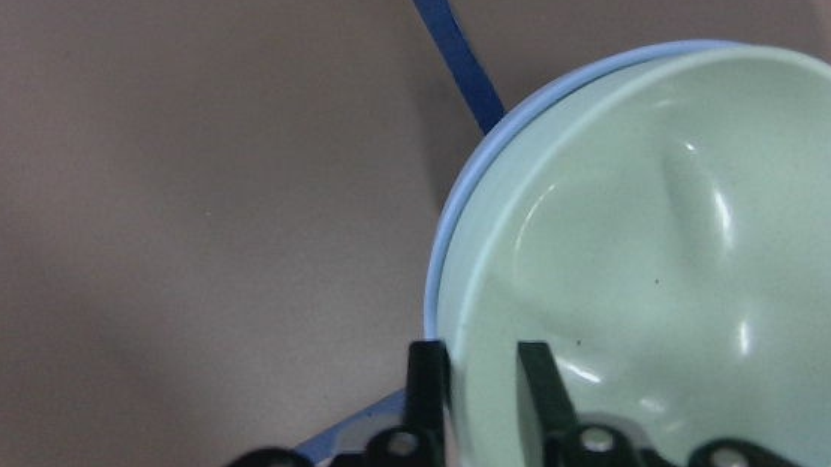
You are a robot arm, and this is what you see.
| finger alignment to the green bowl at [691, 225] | 0.069 meters right / 0.023 meters up |
